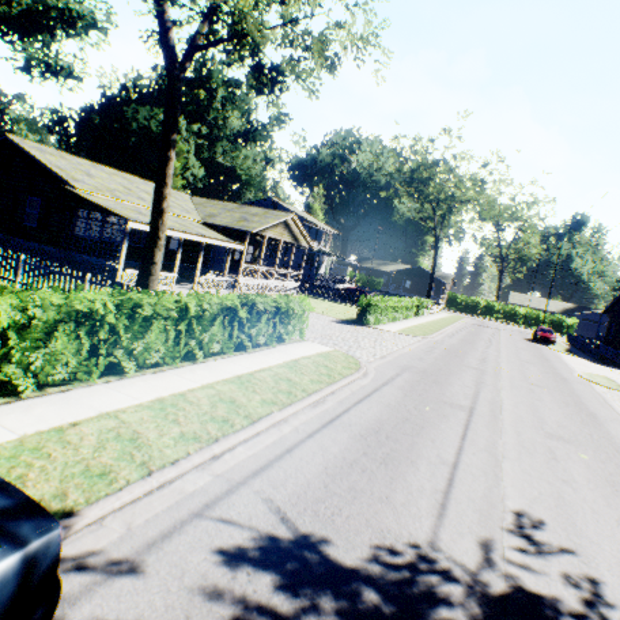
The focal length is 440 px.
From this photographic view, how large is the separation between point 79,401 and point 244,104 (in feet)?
230

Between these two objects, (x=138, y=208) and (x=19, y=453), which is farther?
(x=138, y=208)

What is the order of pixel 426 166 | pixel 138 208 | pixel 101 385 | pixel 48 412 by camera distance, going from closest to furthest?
pixel 48 412, pixel 101 385, pixel 138 208, pixel 426 166

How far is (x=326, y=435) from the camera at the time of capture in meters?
8.93

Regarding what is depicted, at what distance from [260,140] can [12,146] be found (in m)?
48.8

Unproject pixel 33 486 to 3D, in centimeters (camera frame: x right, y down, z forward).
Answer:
(-322, 204, 541)

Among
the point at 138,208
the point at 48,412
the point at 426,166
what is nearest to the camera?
the point at 48,412

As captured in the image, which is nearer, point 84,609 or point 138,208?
point 84,609

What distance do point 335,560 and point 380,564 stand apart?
0.55m

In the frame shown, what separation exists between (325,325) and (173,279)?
938 centimetres

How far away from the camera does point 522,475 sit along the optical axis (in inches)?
350

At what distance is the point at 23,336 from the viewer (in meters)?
7.63

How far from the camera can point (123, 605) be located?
13.7 ft

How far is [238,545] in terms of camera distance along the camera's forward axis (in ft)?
17.1

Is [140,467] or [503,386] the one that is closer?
[140,467]

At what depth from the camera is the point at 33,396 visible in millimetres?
7806

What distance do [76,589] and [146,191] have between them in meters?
30.3

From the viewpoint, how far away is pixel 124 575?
451 cm

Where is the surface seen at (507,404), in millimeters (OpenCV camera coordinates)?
(6699, 3139, 14581)

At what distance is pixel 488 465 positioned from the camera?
9025 mm

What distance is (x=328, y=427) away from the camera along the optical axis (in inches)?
369

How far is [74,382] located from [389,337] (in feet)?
58.1

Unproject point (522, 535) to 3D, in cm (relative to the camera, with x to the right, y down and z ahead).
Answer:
(322, 336, 662)
